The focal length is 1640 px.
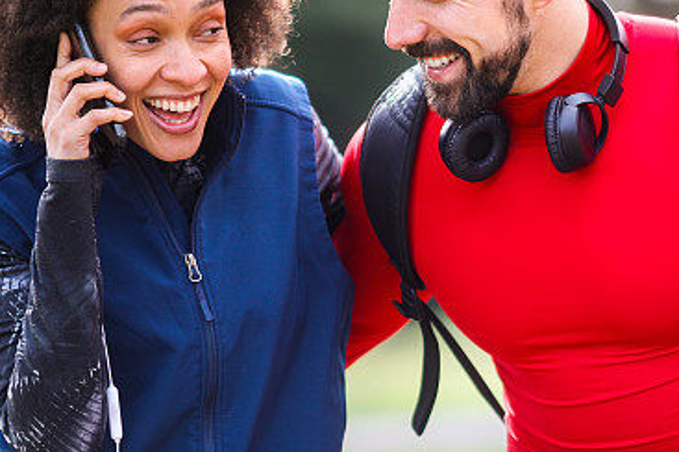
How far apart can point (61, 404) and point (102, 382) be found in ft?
0.33

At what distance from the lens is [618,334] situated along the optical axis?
3392 mm

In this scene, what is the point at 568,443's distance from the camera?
11.4 ft

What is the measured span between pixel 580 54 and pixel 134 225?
3.35ft

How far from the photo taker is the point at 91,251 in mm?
3081

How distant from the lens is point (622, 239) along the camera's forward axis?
3374 millimetres

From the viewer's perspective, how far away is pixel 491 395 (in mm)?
3875

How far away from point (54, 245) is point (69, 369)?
0.76ft

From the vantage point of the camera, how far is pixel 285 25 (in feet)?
12.8

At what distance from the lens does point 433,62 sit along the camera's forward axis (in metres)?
3.46

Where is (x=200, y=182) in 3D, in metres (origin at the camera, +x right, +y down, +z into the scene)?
(-0.29, -0.09, 3.42)

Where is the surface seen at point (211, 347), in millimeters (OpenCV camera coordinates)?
(-248, 236, 3209)

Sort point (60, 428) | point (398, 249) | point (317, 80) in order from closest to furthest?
point (60, 428) < point (398, 249) < point (317, 80)

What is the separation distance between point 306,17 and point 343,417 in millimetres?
27650

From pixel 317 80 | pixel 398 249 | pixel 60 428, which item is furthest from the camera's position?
pixel 317 80

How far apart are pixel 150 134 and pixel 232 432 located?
62 cm

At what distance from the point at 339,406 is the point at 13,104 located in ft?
3.03

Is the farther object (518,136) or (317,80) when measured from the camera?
(317,80)

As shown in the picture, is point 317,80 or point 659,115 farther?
point 317,80

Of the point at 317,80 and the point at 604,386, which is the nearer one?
the point at 604,386

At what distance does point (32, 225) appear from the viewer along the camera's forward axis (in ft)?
10.7

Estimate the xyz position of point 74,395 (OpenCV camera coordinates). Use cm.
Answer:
(-48, 31, 304)

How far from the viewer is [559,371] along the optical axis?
344cm
